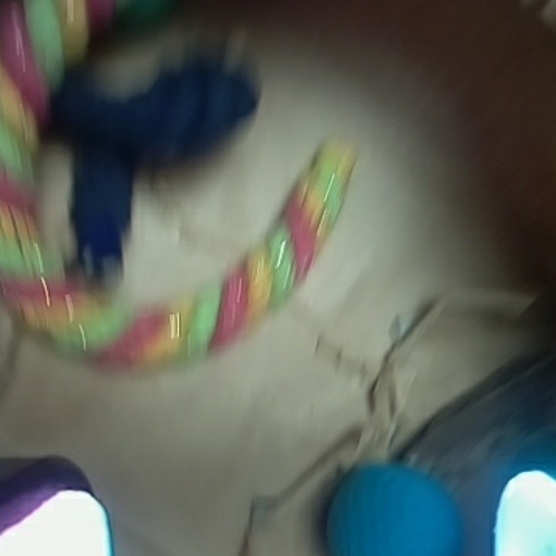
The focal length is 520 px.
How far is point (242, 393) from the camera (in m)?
0.17
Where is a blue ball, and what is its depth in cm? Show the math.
Position in the image: (393, 520)
Endpoints: (327, 534), (461, 534)
Apparent span = 461 - 327 = 134 px
Physical span ~ 4.0 cm
Distance from the camera = focal length * physical span / apparent span = 520 * 4.0 / 134 = 15.5 cm
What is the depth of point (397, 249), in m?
0.19
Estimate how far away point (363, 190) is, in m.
0.19
